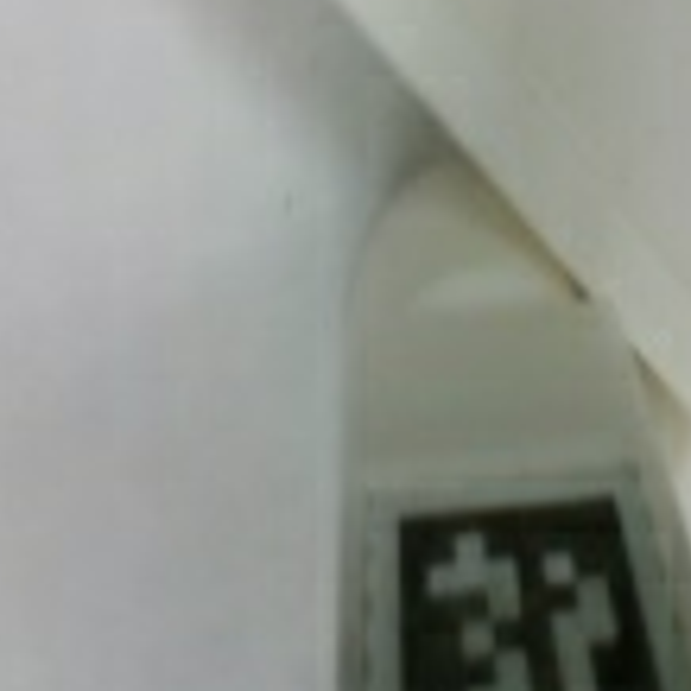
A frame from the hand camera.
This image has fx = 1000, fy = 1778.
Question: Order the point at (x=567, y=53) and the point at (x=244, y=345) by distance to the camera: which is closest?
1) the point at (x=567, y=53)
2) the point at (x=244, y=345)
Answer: 1)

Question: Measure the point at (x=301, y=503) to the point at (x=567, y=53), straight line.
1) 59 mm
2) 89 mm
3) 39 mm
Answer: 1)

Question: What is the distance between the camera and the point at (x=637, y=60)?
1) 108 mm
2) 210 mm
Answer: 1)

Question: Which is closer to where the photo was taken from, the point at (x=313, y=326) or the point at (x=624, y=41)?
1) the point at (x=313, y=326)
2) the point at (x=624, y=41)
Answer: 2)

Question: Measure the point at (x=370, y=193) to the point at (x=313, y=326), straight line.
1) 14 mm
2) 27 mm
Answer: 1)

